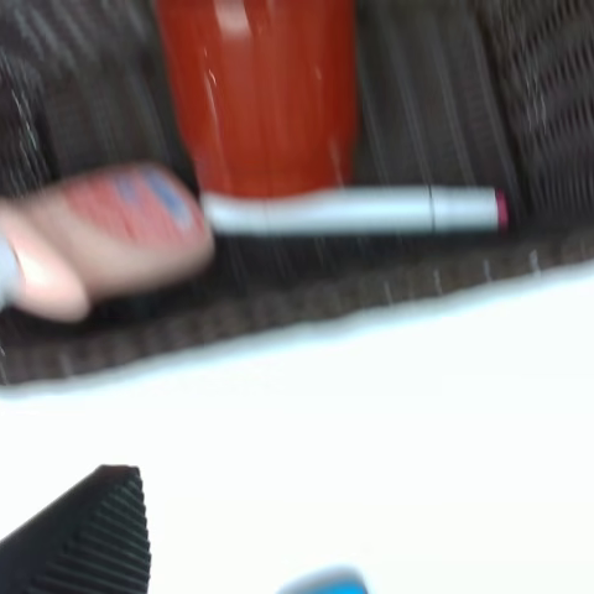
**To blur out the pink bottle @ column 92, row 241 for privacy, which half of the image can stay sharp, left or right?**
right

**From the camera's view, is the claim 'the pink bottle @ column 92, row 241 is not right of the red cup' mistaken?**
no

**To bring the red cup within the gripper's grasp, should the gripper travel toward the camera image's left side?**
yes

